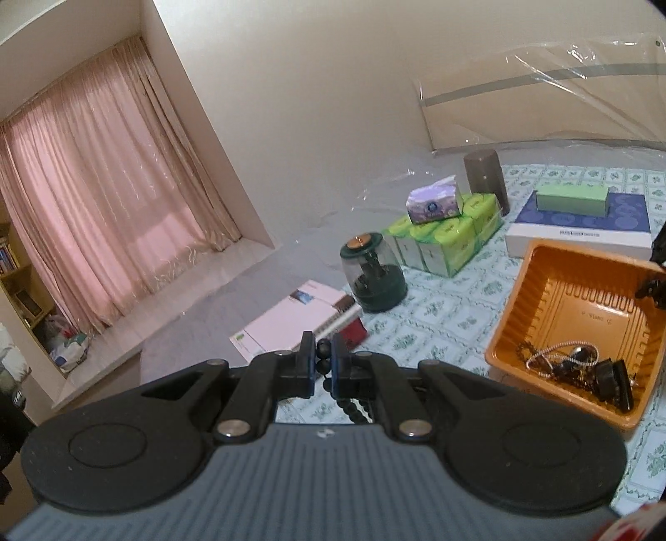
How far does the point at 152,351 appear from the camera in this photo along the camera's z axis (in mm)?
987

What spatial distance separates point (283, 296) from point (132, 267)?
4.453ft

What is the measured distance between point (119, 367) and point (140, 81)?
170.4 cm

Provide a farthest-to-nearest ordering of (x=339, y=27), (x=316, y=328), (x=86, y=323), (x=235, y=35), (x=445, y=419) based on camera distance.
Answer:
(x=86, y=323) > (x=339, y=27) > (x=235, y=35) > (x=316, y=328) > (x=445, y=419)

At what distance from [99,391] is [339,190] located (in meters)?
1.555

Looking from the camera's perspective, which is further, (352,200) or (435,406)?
(352,200)

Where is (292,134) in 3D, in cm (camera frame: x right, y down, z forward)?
(-15.0, -60.3, 135.1)

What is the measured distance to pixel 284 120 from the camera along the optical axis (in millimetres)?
1320

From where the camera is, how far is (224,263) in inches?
63.63

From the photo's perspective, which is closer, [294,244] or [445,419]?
[445,419]

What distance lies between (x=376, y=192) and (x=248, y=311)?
87.8 centimetres

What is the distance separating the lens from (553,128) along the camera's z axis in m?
1.055

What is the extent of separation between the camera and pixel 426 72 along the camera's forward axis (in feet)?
4.964

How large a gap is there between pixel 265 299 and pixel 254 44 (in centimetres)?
117.7

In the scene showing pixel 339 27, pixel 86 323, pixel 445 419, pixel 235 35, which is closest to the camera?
pixel 445 419

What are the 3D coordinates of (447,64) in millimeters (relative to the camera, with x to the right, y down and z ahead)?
(683, -1116, 1370)

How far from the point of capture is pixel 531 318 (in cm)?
40.7

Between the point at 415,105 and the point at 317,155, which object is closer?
the point at 317,155

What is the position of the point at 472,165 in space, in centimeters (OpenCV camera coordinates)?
(40.8, -27.4, 76.2)

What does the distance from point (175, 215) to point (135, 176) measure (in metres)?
0.378

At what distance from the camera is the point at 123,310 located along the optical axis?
168.2 cm

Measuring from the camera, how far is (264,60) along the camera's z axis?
3.978ft

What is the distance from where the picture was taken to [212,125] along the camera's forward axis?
46.33 inches
